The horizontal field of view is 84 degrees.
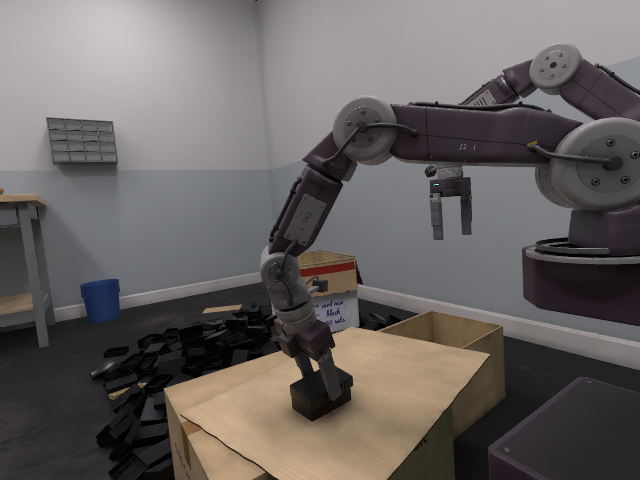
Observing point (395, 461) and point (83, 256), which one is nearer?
point (395, 461)

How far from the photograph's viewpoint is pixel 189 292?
3107 millimetres

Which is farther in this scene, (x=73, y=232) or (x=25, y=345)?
(x=73, y=232)

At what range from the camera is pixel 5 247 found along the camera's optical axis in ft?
7.972

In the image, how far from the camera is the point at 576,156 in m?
0.393

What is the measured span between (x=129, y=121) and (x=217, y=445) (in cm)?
290.4

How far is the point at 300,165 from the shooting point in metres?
3.070

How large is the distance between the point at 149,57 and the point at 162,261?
167.9 cm

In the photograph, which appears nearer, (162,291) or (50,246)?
(50,246)

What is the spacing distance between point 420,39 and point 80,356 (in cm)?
247.5

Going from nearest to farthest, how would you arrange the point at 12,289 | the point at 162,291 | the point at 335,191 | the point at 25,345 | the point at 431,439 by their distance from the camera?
the point at 335,191 → the point at 431,439 → the point at 25,345 → the point at 12,289 → the point at 162,291

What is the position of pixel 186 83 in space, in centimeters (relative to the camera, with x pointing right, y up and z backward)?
(-115.5, 135.4, -305.5)

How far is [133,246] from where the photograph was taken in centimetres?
286.5

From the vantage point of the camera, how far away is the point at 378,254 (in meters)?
2.377

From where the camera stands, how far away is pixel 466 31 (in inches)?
66.49

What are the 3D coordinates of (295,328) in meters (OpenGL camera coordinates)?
(-0.042, -0.150, -0.600)

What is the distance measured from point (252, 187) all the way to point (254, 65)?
1.170 m

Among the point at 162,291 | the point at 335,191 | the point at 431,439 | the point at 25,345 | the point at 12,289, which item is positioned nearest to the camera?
the point at 335,191

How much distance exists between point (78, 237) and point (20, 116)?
2.962ft

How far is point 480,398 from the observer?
3.535ft

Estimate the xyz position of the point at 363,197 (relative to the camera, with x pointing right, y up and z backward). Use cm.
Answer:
(30.0, 29.3, -243.7)

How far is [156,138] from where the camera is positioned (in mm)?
2936

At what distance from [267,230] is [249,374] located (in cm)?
271.7
